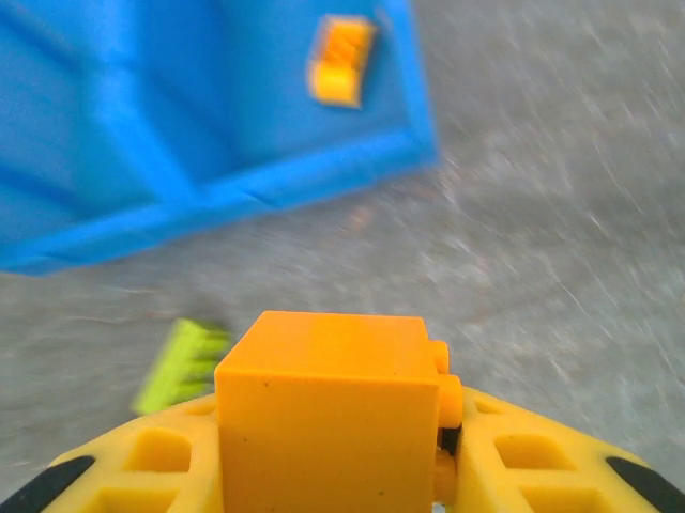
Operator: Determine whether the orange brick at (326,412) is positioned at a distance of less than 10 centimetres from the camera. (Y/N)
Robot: Y
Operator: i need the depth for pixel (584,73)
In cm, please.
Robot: 26.7 centimetres
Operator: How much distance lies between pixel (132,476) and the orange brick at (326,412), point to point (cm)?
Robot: 2.9 centimetres
